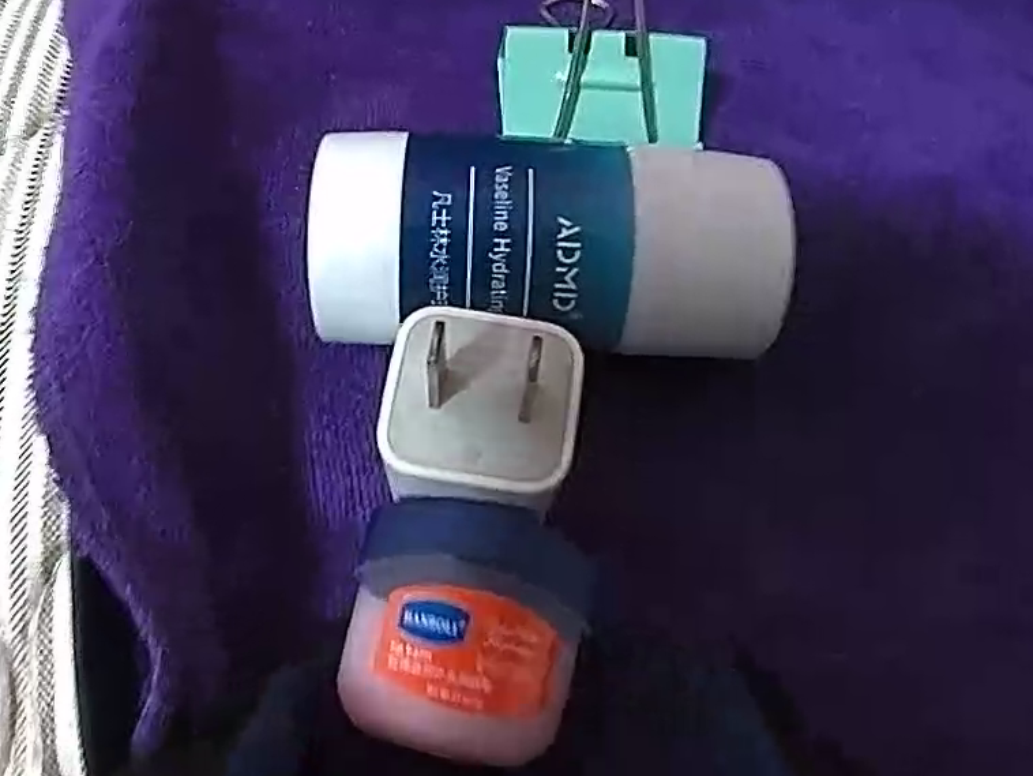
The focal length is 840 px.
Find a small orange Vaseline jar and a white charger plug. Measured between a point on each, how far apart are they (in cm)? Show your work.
Small orange Vaseline jar: pixel (468, 613), depth: about 11.5 cm
White charger plug: pixel (484, 392), depth: about 11.7 cm
Difference in the image plane: about 3.1 cm
Depth difference = 11.7 - 11.5 = 0.2 cm
Distance = sqrt(difference in the image plane^2 + depth difference^2) = sqrt(3.1^2 + 0.2^2) = 3.1 cm
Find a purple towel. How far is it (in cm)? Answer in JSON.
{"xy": [961, 514], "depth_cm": 14.6}
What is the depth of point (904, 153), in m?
0.173
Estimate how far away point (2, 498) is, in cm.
13.9
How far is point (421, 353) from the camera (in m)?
0.118
